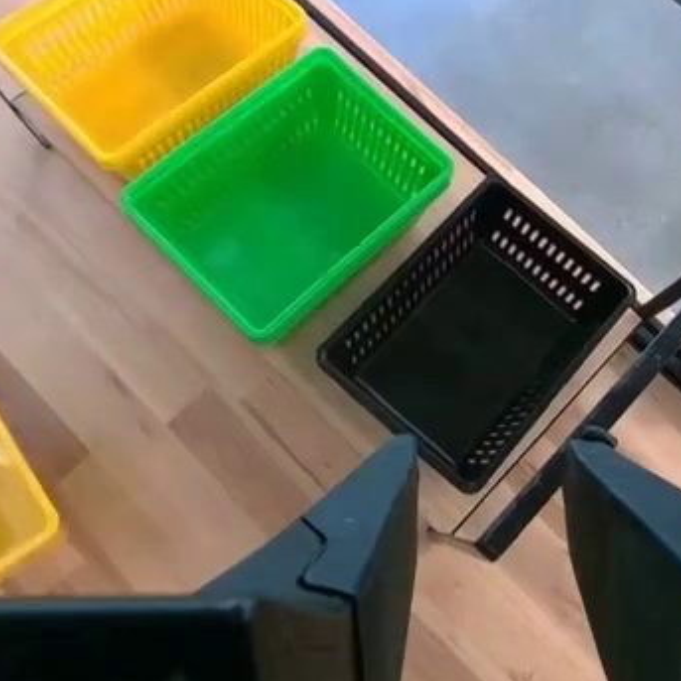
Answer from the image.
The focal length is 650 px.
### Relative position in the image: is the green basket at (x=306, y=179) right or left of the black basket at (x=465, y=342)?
left

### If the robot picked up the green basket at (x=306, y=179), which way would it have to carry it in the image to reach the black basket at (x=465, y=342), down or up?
down

